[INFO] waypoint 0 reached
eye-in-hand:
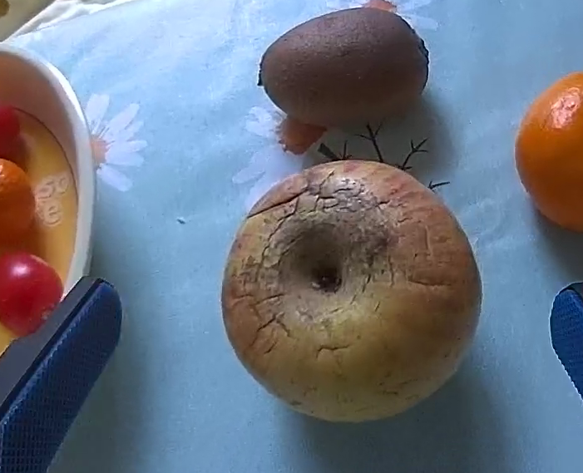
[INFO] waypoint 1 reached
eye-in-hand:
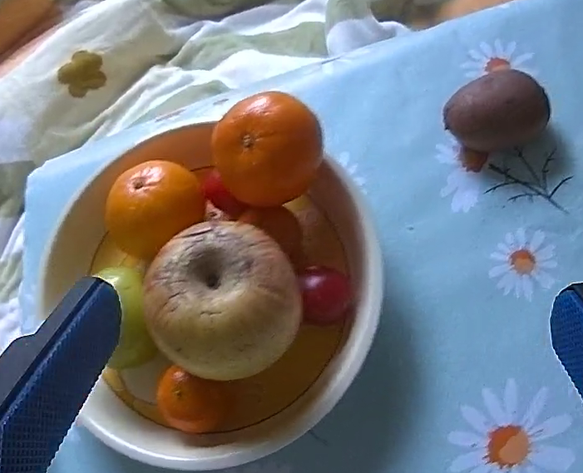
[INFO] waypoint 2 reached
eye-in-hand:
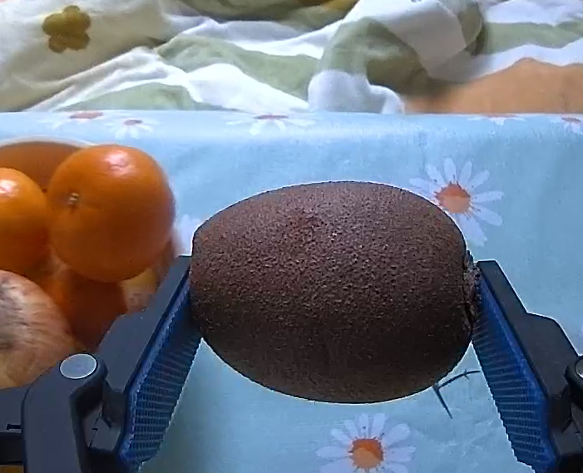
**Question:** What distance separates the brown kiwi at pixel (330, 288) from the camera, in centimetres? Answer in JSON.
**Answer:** {"estimate_cm": 9.6}

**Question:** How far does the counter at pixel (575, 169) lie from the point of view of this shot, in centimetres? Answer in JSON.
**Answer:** {"estimate_cm": 27.2}

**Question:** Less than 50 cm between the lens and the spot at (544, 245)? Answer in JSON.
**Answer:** {"estimate": true}

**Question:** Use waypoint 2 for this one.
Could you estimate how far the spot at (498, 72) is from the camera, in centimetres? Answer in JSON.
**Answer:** {"estimate_cm": 53.6}

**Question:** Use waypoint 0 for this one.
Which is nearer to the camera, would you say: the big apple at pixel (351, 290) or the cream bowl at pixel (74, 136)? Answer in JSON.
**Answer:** {"estimate": "big apple"}

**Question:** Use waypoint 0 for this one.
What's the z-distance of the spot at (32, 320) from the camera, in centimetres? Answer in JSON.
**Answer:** {"estimate_cm": 16.4}

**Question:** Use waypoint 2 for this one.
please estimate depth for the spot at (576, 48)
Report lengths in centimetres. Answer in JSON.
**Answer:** {"estimate_cm": 53.9}

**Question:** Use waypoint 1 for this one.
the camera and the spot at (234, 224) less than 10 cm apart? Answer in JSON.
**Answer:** {"estimate": false}

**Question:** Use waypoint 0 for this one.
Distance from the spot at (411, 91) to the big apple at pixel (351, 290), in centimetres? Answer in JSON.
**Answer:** {"estimate_cm": 9.8}

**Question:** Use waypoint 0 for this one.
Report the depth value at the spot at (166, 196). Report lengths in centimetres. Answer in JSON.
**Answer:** {"estimate_cm": 20.5}

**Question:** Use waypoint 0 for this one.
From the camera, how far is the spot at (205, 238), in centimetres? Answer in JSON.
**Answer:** {"estimate_cm": 19.6}

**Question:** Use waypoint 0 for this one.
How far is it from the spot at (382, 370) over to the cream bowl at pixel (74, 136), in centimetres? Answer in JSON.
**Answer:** {"estimate_cm": 13.7}

